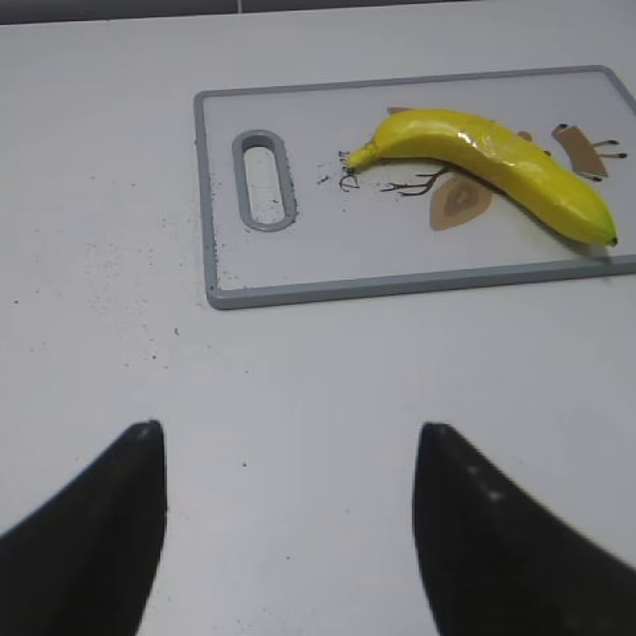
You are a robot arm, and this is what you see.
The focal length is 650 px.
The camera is 329 mm above the table.
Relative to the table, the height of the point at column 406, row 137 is 26 mm.
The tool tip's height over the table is 215 mm.
